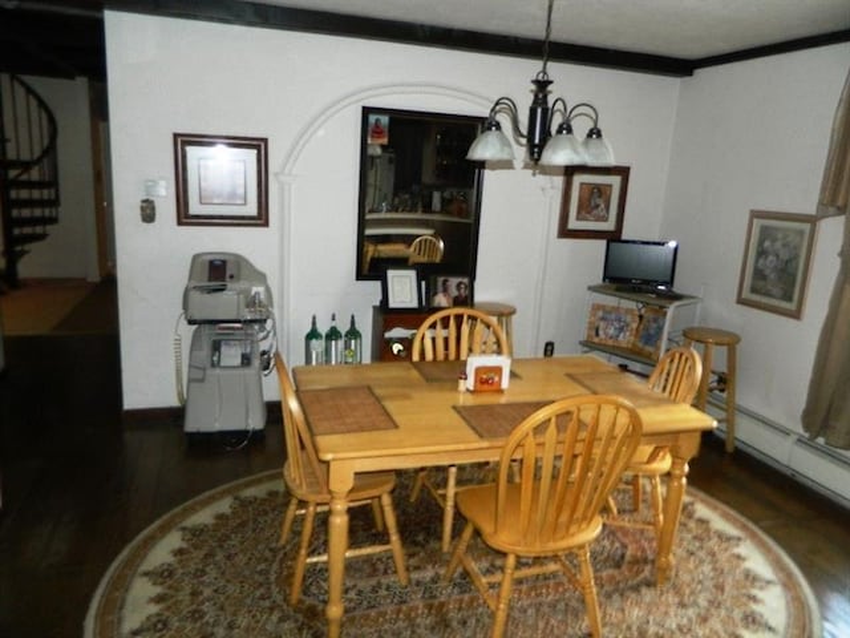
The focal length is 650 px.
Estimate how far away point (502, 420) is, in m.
2.29
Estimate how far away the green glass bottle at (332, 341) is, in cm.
393.8
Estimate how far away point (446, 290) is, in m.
4.09
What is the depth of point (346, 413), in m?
2.27
